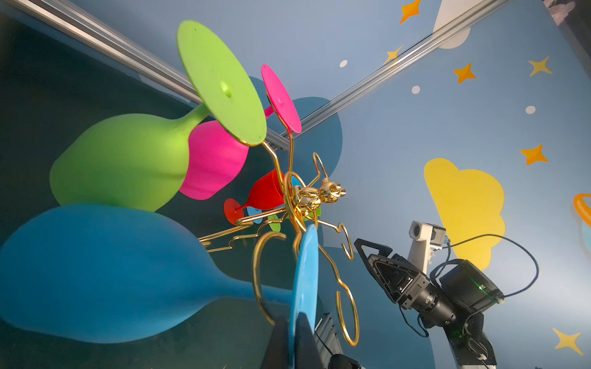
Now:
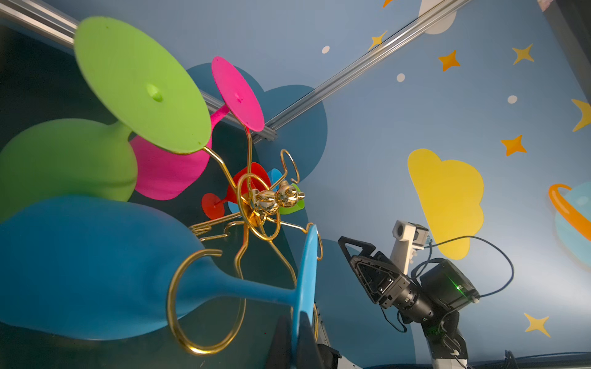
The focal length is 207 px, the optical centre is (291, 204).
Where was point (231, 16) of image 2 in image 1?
[259, 32]
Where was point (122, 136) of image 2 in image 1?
[187, 129]
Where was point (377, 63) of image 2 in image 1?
[392, 76]
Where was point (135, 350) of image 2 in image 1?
[164, 348]
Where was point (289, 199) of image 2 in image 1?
[332, 195]
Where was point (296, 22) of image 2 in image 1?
[317, 38]
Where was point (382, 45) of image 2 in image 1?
[397, 60]
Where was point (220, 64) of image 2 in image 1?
[267, 70]
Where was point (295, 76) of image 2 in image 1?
[312, 88]
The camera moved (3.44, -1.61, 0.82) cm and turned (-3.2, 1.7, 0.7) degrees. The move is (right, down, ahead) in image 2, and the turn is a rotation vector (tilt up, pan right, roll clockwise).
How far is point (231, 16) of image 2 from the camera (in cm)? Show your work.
Same point in image 1: (259, 32)
Lens distortion: small, but non-square pixels can throw off triangulation
Estimated depth ≈ 42.9 cm
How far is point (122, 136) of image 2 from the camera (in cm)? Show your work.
Same point in image 1: (187, 129)
Lens distortion: small
Without the rotation = (187, 129) rotated by (3.2, -1.7, -0.7) degrees = (176, 116)
Parallax in x = 176 - 122 = 54 px
Pixels from centre = 176 - 291 = -115 px
Depth = (focal length * move right - pixels from centre * move ahead) / parallax = (207 * 3.44 - (-115) * 0.82) / 54 = (712.08 - (-94.3)) / 54 = 806.38 / 54 = 14.9 cm
